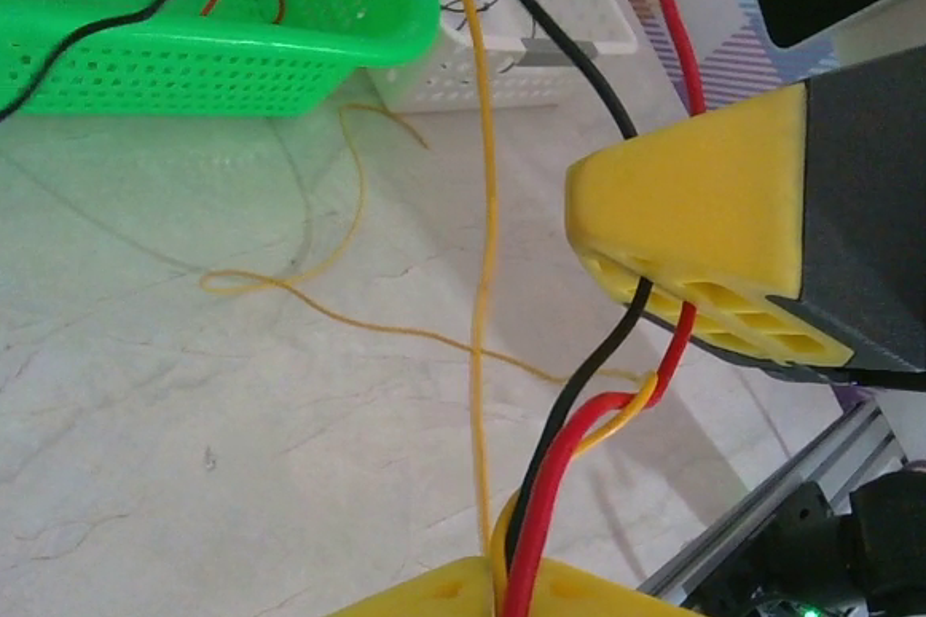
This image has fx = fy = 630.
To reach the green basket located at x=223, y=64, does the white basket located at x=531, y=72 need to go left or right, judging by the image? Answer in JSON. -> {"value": "left"}
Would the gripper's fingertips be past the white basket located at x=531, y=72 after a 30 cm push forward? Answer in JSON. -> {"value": false}
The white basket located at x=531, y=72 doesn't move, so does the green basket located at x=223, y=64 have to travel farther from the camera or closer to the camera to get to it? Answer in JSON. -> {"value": "farther"}
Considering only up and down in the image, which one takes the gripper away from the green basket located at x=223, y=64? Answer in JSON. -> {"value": "down"}
